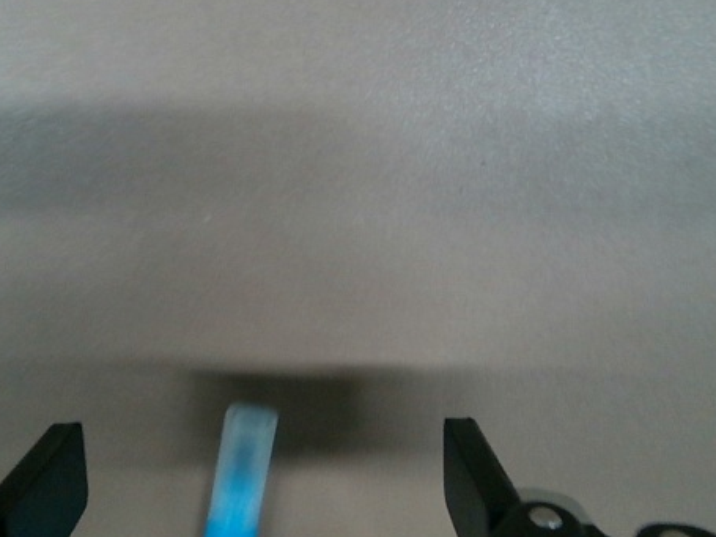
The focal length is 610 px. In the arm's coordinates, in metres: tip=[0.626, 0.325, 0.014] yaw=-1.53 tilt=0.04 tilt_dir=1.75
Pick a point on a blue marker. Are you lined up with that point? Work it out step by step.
Blue marker: pixel (232, 507)
Where the gripper would land: (270, 405)
Gap right in the image ≈ -0.011 m
Gap up in the image ≈ -0.029 m
Image right, in the arm's axes = (cos(yaw), sin(yaw)) = (cos(-1.53), sin(-1.53)) = (0.041, -0.999)
Image up, in the arm's axes = (-sin(yaw), cos(yaw)) = (0.999, 0.041)
Move = gap right × image right + gap up × image up = -0.011 × (0.041, -0.999) + (-0.029) × (0.999, 0.041) = (-0.029, 0.010) m
New position = tip + move = (0.626, 0.325) + (-0.029, 0.010) = (0.597, 0.335) m
Length of the move = √((-0.029)² + 0.010²) = 0.031 m
Lined up (within 0.02 m)? 0.031 ≥ 0.02, so no
